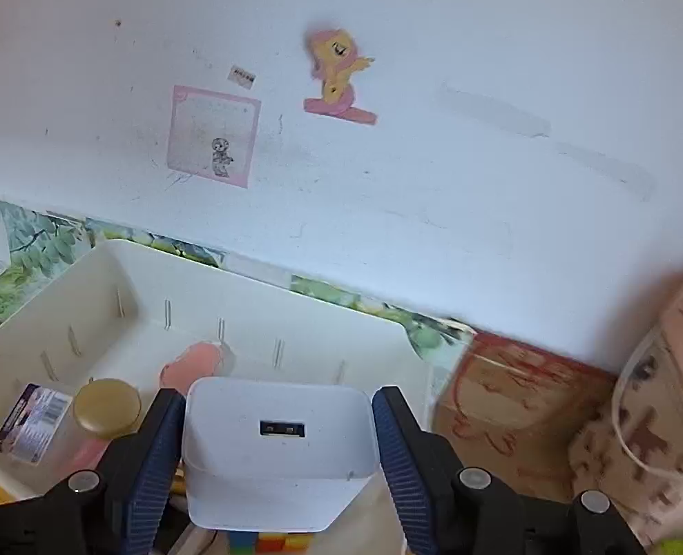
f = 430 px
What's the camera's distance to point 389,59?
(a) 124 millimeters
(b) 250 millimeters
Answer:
b
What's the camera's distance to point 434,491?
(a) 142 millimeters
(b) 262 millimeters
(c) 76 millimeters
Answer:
c
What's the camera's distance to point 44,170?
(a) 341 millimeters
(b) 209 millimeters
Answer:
a
